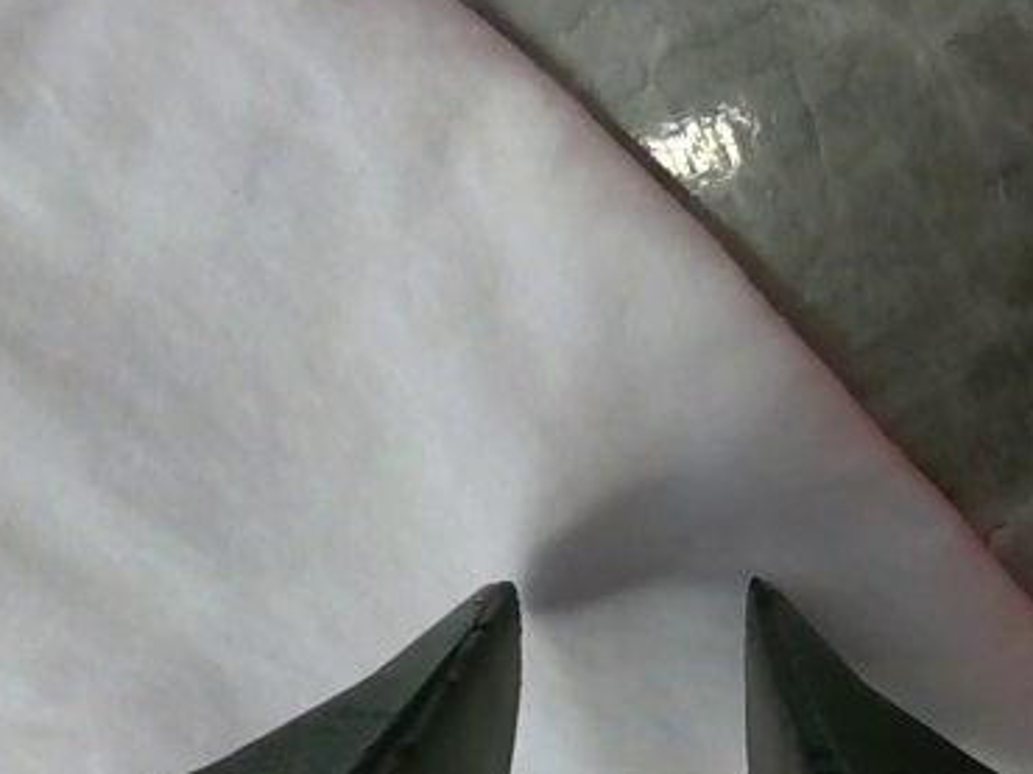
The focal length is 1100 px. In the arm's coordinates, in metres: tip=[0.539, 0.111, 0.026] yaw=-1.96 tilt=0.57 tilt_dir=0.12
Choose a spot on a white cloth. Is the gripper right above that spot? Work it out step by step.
White cloth: pixel (219, 319)
Spot straight below the gripper: (642, 591)
Gap right in the picture ~ -0.063 m
Gap up in the picture ~ 0.035 m
Picture right, in the arm's axes = (cos(yaw), sin(yaw)) = (cos(-1.96), sin(-1.96)) = (-0.379, -0.925)
Picture up, in the arm's axes = (-sin(yaw), cos(yaw)) = (0.925, -0.379)
Move = gap right * picture right + gap up * picture up = -0.063 * (-0.379, -0.925) + 0.035 * (0.925, -0.379) = (0.056, 0.045) m
New position = tip + move = (0.539, 0.111) + (0.056, 0.045) = (0.595, 0.156) m
Length of the move = sqrt(0.056**2 + 0.045**2) = 0.072 m
Lined up (within 0.02 m)? 0.072 >= 0.02, so no
